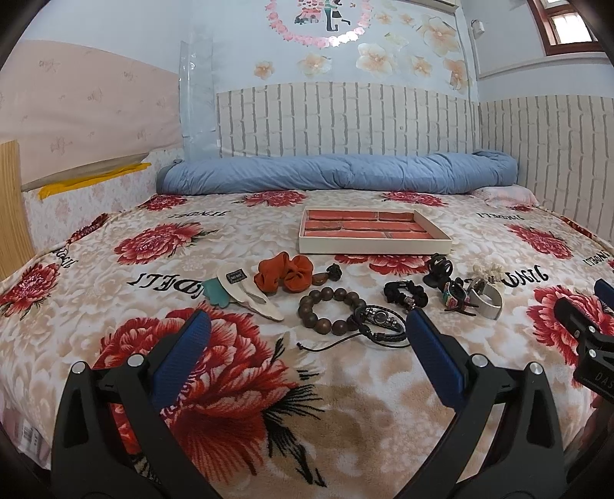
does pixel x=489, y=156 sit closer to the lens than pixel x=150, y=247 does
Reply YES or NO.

NO

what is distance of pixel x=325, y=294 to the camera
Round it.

The camera is 13 inches from pixel x=325, y=294.

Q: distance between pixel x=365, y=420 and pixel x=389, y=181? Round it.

I'd say 41 inches.

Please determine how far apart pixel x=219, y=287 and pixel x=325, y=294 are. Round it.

The distance is about 6 inches.

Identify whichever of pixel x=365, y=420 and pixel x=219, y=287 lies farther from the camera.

pixel x=219, y=287

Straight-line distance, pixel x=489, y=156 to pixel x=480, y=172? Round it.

Around 9 inches, point to point.

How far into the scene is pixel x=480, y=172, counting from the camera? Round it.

Around 37 inches.

